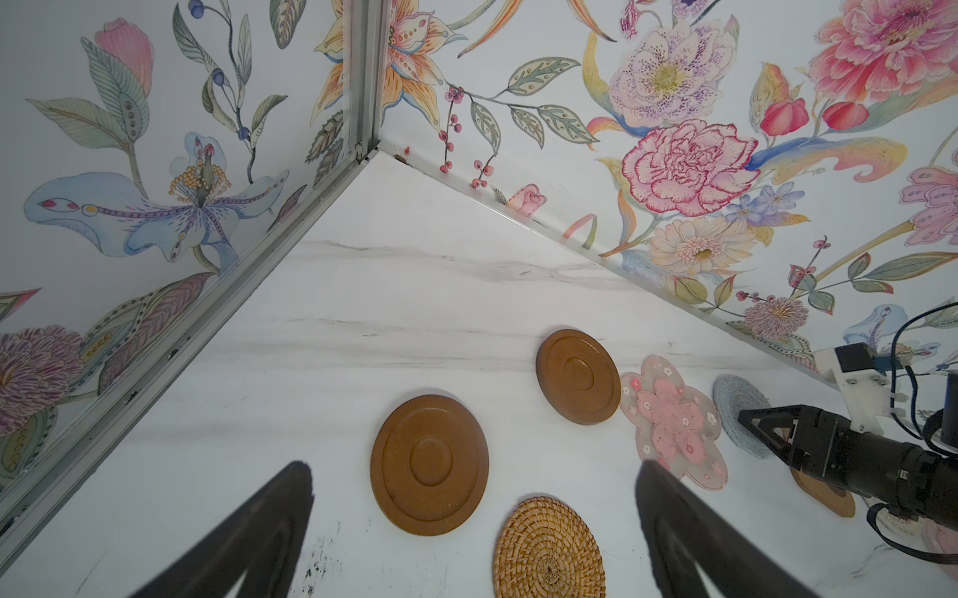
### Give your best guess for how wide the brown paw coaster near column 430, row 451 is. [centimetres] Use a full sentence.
The span of the brown paw coaster near column 430, row 451 from edge to edge is 10.8 cm.

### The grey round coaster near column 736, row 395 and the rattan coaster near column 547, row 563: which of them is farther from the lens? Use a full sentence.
Of the grey round coaster near column 736, row 395 and the rattan coaster near column 547, row 563, the camera is farther from the grey round coaster.

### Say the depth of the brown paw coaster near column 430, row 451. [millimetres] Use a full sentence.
Along the camera's viewing axis, the brown paw coaster near column 430, row 451 is 313 mm out.

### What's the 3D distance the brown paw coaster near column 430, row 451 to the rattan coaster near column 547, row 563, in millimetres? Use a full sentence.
A straight line from the brown paw coaster near column 430, row 451 to the rattan coaster near column 547, row 563 would be 138 mm long.

